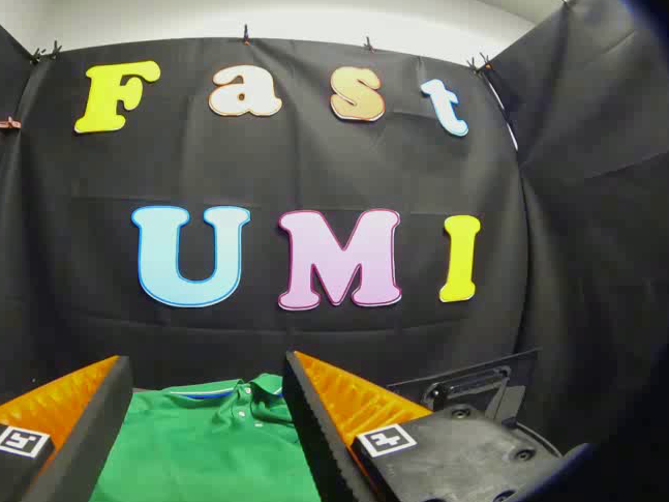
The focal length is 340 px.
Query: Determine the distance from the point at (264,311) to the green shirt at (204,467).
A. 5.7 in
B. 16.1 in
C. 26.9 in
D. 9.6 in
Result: C
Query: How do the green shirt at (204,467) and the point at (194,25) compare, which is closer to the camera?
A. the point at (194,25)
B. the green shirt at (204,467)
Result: B
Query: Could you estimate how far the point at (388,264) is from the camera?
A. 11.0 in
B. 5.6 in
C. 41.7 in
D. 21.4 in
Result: C
